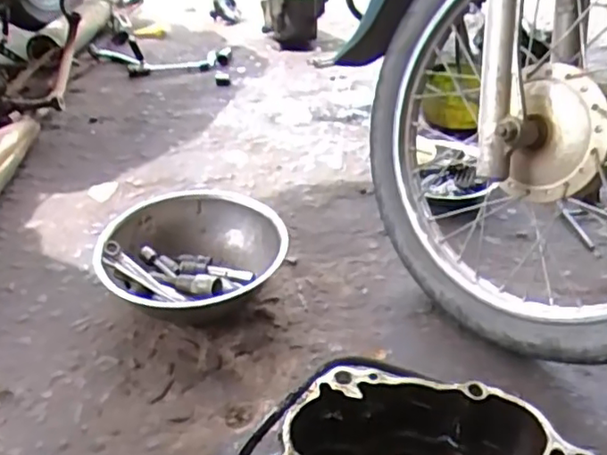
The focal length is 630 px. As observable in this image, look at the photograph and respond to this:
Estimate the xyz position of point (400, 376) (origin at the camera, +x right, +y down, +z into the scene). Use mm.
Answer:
(66, 102, 429)

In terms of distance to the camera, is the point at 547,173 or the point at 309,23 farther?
the point at 309,23

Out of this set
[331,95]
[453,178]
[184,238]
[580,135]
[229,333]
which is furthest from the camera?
[331,95]

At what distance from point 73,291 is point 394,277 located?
482 mm

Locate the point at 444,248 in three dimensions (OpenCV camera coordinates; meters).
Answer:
(0.198, 0.029, 0.877)

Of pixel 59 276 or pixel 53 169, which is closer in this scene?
pixel 59 276

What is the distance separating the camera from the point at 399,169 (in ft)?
2.849

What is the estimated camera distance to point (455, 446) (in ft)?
1.437

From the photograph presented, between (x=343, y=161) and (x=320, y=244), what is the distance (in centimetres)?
28.6

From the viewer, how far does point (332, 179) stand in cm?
117.6

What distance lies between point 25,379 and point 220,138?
0.668 metres

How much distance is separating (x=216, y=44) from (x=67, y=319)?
3.689ft

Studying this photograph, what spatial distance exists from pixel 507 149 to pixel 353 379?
1.255 ft

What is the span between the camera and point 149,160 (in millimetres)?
1243

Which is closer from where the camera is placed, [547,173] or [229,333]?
[547,173]

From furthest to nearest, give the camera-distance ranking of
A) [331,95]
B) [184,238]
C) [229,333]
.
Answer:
[331,95] > [184,238] > [229,333]

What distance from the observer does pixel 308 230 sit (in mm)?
1038

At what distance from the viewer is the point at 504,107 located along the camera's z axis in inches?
27.28

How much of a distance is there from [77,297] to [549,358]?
0.647m

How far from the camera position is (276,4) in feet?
5.556

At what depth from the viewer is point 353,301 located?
90.7 centimetres

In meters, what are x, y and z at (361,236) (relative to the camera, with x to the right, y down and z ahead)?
(0.096, 0.016, 1.046)

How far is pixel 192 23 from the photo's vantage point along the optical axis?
2.006 m
